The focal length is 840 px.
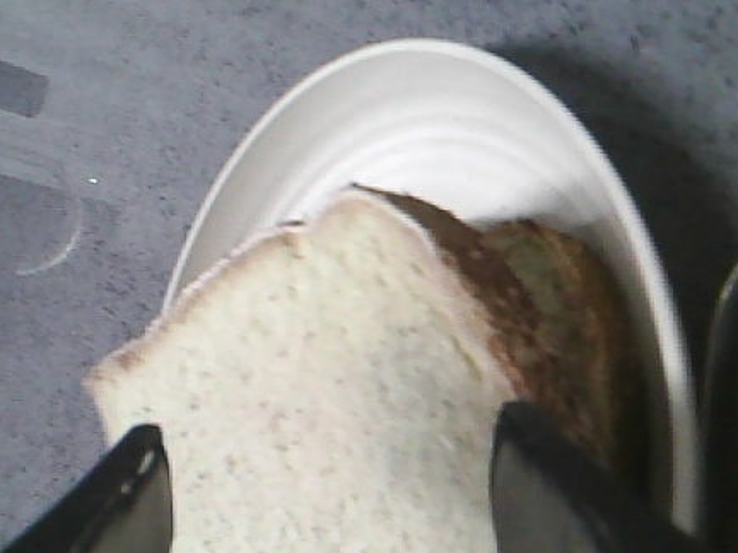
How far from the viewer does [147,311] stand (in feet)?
1.060

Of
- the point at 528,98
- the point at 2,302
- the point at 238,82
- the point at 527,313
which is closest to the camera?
the point at 527,313

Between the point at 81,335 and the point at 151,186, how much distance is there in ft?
0.243

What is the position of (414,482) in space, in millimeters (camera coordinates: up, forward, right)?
(-36, 150, 8)

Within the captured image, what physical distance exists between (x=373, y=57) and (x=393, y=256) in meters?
0.087

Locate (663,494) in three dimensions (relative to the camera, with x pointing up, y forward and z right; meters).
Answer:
(-0.034, 0.136, 0.046)

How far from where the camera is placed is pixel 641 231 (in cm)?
13.8

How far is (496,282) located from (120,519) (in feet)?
0.258

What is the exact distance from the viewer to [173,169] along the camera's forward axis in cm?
33.4

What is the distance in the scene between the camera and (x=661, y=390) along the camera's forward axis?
143 millimetres

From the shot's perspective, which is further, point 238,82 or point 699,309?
point 238,82

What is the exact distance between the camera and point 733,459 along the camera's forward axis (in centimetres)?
14.9

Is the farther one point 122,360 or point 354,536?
point 122,360

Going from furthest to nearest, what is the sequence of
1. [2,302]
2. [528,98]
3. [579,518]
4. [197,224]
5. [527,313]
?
1. [2,302]
2. [197,224]
3. [528,98]
4. [527,313]
5. [579,518]

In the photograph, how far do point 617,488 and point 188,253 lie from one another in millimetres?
207

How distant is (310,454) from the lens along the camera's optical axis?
6.53 inches

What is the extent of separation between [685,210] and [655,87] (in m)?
0.030

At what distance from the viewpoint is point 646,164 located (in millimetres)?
177

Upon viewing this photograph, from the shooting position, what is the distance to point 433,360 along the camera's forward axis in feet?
0.474

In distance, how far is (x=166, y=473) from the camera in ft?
0.349

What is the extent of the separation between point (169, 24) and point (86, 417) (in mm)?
174

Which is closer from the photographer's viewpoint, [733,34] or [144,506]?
[144,506]

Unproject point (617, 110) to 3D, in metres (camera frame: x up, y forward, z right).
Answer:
(0.036, 0.186, 0.054)
